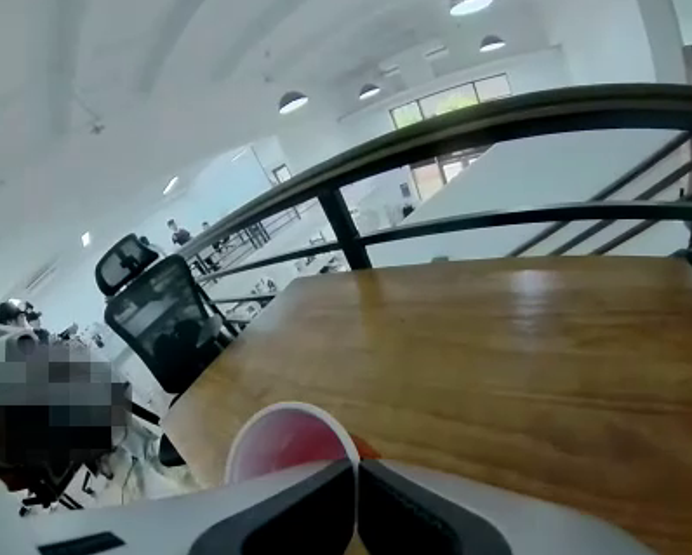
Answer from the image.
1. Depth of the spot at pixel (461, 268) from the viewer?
Around 53.8 centimetres
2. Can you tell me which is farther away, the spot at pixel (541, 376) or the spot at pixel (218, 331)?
The spot at pixel (218, 331)
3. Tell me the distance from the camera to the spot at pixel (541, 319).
Around 33.5 centimetres
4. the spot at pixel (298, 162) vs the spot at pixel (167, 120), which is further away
The spot at pixel (298, 162)
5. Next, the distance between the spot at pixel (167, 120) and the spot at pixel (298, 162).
Around 300.0 centimetres
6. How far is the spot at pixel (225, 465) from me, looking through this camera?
Around 33.1 centimetres
